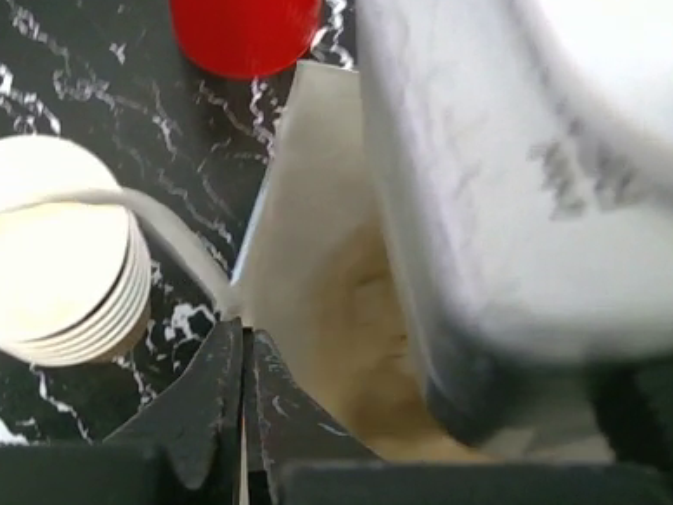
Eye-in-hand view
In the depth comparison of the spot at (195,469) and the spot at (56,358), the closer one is the spot at (195,469).
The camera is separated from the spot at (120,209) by 10.7 inches.
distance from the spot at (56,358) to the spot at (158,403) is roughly 9.0 inches
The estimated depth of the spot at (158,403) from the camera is 3.7 inches.
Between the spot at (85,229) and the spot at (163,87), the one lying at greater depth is the spot at (163,87).
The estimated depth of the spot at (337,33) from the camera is 19.1 inches.
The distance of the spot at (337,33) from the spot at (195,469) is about 17.8 inches.
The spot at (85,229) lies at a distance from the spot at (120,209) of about 0.7 inches.
